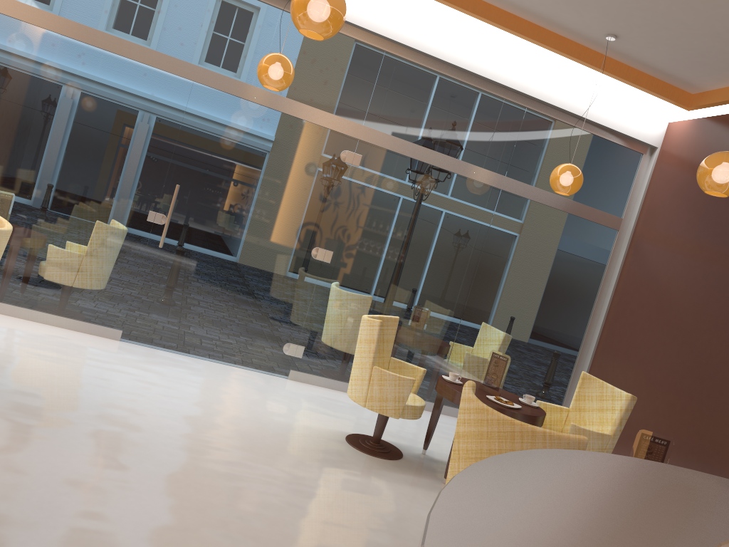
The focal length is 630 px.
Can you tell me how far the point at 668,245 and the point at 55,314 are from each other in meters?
6.05

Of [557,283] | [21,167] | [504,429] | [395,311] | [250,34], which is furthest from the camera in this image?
[557,283]

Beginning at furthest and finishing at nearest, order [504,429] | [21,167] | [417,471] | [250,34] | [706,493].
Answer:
1. [250,34]
2. [21,167]
3. [417,471]
4. [504,429]
5. [706,493]

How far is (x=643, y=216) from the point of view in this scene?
23.0 ft

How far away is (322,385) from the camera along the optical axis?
254 inches

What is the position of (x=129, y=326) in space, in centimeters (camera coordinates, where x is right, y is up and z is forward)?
(-219, -50, 590)

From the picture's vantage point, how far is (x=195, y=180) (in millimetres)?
5891

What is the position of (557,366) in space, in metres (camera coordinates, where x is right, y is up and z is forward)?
(2.18, -1.05, 7.16)

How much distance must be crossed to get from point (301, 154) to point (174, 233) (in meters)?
1.41

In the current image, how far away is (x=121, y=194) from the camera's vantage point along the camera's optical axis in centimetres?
574

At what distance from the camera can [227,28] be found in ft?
19.0

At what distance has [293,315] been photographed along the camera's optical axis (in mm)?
6294

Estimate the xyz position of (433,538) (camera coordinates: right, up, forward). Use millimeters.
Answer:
(113, -432, 1029)

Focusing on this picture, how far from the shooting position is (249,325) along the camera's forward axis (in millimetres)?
6193

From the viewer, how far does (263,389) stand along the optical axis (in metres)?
5.74

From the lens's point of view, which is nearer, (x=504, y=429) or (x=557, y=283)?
(x=504, y=429)

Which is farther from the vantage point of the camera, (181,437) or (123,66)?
(123,66)

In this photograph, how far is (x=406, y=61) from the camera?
247 inches

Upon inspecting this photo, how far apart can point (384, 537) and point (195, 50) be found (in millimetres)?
4473

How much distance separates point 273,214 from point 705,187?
3.70 meters

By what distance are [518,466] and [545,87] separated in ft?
18.9

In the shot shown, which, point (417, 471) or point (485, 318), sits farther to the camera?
point (485, 318)

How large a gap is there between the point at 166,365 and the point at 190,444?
1.72m
